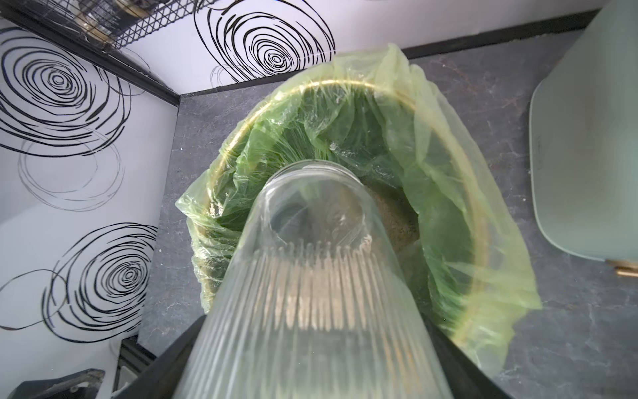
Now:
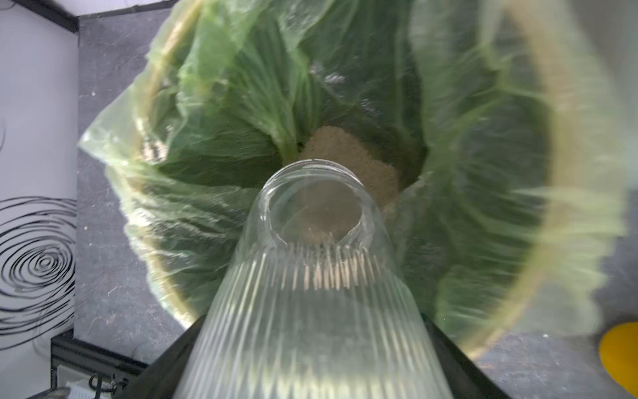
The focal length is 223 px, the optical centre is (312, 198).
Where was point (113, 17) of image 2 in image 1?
[202, 95]
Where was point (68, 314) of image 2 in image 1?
[137, 321]
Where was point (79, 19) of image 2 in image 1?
[181, 97]
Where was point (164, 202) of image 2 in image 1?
[217, 243]
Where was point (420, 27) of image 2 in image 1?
[392, 136]
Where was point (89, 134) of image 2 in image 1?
[181, 199]
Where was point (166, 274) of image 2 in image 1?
[212, 294]
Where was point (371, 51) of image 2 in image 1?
[370, 140]
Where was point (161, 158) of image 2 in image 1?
[219, 214]
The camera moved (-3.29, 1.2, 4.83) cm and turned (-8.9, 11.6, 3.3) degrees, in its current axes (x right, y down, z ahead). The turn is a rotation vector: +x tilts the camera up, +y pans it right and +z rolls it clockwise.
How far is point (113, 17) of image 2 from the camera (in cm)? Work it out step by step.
In image 1: (202, 95)
Lens distortion: small, but non-square pixels can throw off triangulation
Depth by eye ≈ 48.8 cm
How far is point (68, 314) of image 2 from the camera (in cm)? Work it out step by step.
In image 1: (137, 321)
Lens distortion: small, but non-square pixels can throw off triangulation
Depth by eye ≈ 58.7 cm
